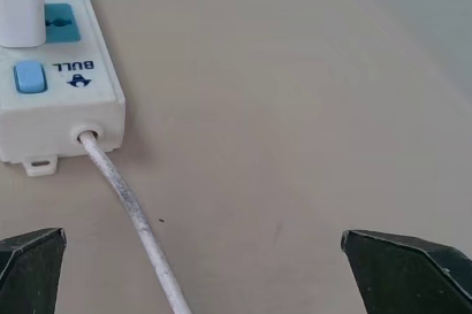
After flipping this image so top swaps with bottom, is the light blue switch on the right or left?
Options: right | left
left
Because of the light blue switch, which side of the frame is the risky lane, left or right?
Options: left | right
left
